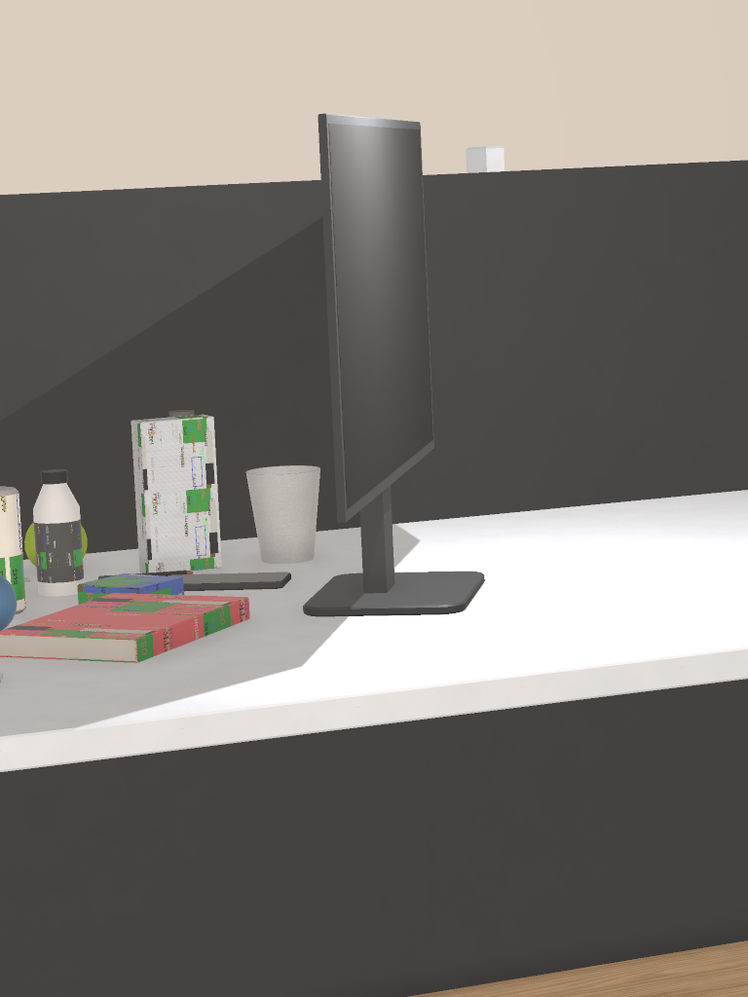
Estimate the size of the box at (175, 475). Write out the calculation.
Physical span ≈ 17.8 cm
Opposite edges: (172, 417), (180, 570)
Span in the image = sqrt((180 - 172)^2 + (570 - 417)^2) = 153 px
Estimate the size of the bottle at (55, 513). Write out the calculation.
Physical span ≈ 14.0 cm
Opposite edges: (53, 469), (61, 594)
Span in the image = sqrt((61 - 53)^2 + (594 - 469)^2) = 125 px
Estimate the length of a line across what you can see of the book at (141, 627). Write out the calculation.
Physical span ≈ 19.9 cm
Opposite edges: (20, 624), (219, 630)
Span in the image = sqrt((219 - 20)^2 + (630 - 624)^2) = 199 px
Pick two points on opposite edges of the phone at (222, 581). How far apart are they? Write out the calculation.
Physical span ≈ 11.8 cm
Opposite edges: (183, 582), (289, 580)
Span in the image = sqrt((289 - 183)^2 + (582 - 580)^2) = 106 px
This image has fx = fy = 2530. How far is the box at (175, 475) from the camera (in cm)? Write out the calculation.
Depth = focal length * physical span / span in the image = 2530 * 17.8 / 153 = 294.3 cm
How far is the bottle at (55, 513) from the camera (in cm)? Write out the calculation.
Depth = focal length * physical span / span in the image = 2530 * 14.0 / 125 = 283.4 cm
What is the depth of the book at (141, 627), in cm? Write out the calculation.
Depth = focal length * physical span / span in the image = 2530 * 19.9 / 199 = 253.0 cm
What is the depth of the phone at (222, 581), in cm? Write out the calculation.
Depth = focal length * physical span / span in the image = 2530 * 11.8 / 106 = 281.6 cm
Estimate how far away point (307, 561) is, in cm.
298.1
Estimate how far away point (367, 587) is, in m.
2.673
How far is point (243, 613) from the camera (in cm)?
259.4
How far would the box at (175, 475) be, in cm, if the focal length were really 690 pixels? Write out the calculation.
Depth = focal length * physical span / span in the image = 690 * 17.8 / 153 = 80.3 cm
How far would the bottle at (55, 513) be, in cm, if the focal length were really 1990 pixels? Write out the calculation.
Depth = focal length * physical span / span in the image = 1990 * 14.0 / 125 = 222.9 cm
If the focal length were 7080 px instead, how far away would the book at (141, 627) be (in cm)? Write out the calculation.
Depth = focal length * physical span / span in the image = 7080 * 19.9 / 199 = 708.0 cm
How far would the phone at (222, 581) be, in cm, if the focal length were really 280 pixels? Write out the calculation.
Depth = focal length * physical span / span in the image = 280 * 11.8 / 106 = 31.2 cm
